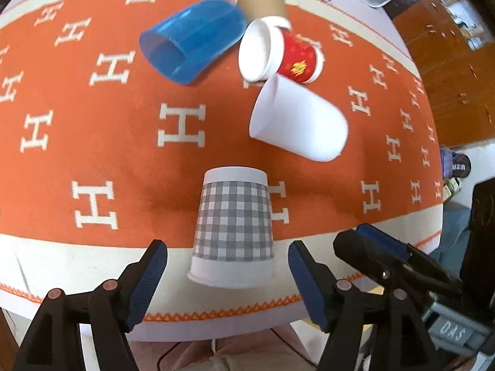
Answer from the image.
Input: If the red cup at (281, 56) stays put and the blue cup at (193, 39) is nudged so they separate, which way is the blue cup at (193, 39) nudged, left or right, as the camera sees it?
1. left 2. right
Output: 1
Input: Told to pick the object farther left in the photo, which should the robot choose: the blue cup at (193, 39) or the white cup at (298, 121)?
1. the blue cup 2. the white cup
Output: 1
